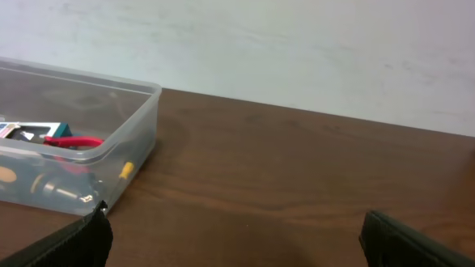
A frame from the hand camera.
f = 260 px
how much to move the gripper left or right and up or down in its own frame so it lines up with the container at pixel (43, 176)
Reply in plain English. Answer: It's 18.5 cm left and 6.9 cm down.
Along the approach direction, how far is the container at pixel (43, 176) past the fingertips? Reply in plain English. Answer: Something like 13.9 cm.
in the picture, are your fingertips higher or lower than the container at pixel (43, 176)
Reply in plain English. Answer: In the picture, the fingertips appear lower than the container at pixel (43, 176).
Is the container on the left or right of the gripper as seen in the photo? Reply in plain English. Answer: Pretty sure it's left.
